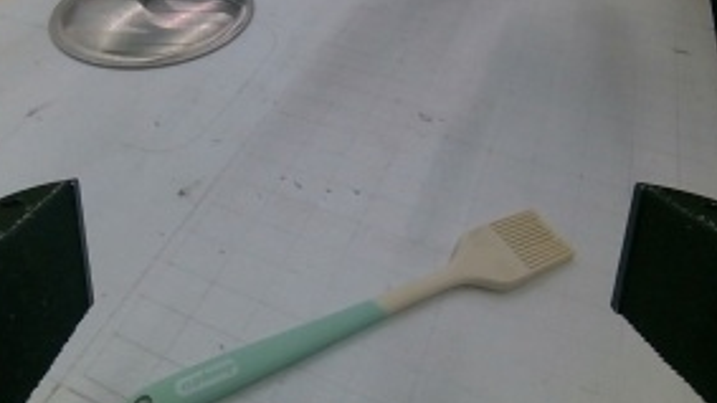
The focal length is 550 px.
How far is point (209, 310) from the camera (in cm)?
23.5
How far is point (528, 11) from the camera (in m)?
0.410
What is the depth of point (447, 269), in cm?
24.7
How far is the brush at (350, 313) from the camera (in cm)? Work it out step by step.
Actual size ~ 20.1 cm
Edges: (128, 400), (558, 233)
Size in pixels = sqrt((558 - 128)**2 + (400 - 233)**2) = 461 px
Distance from the camera = focal length * actual size / size in pixels = 550 * 20.1 / 461 = 24.0 cm
